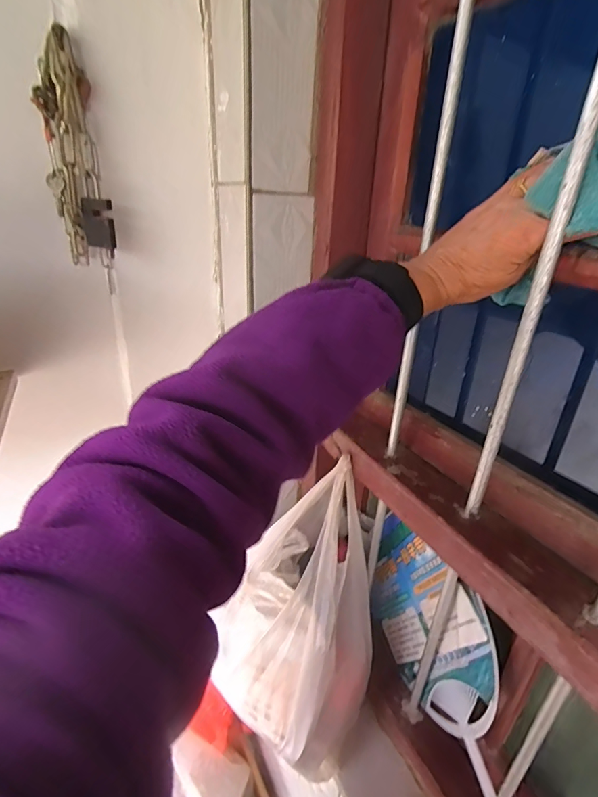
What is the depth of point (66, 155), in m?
0.442
